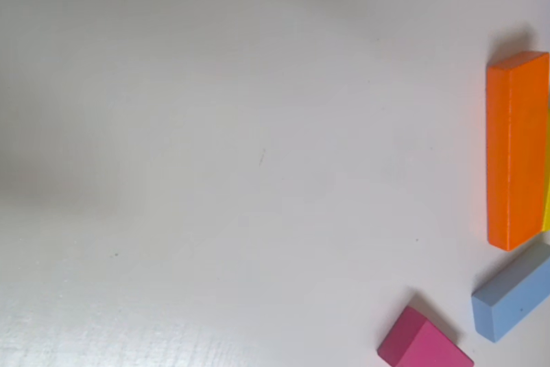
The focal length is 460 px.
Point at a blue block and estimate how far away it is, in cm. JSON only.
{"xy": [524, 281], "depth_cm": 26.3}
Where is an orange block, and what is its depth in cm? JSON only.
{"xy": [520, 75], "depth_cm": 20.7}
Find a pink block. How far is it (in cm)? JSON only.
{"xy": [415, 350], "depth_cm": 22.8}
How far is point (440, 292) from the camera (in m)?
0.247
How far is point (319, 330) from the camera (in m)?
0.208
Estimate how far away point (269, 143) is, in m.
0.165
